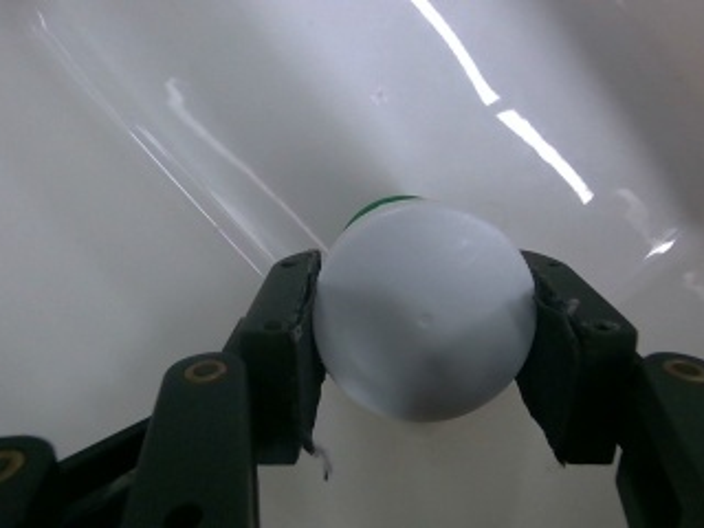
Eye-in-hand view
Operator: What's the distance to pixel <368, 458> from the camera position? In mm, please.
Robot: 186 mm.
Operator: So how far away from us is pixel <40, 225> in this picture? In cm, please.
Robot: 18.3 cm.
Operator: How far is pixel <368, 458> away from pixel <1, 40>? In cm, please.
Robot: 20.0 cm.
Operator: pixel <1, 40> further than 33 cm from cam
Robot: No.
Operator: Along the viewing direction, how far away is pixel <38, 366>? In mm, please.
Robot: 195 mm.
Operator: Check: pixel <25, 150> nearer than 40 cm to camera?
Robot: Yes.
